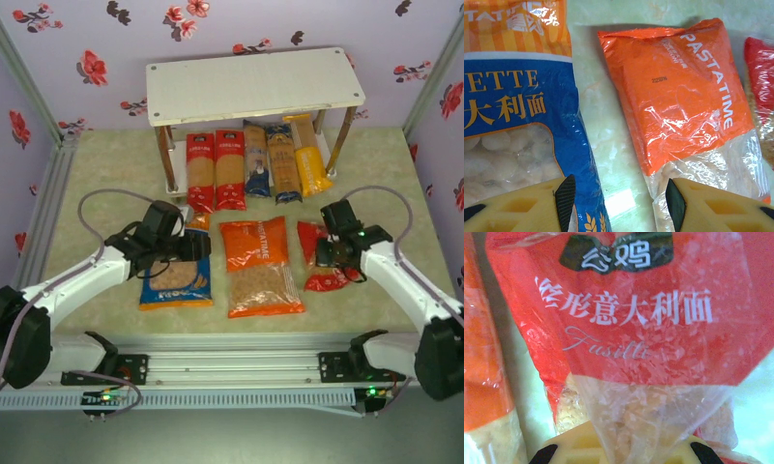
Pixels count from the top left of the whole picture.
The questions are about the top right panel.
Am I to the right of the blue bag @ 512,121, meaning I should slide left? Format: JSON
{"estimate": true}
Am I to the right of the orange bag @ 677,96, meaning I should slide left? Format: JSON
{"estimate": false}
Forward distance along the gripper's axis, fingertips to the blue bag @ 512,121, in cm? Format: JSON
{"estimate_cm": 3.5}
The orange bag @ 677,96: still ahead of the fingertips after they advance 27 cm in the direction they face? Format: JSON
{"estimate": false}
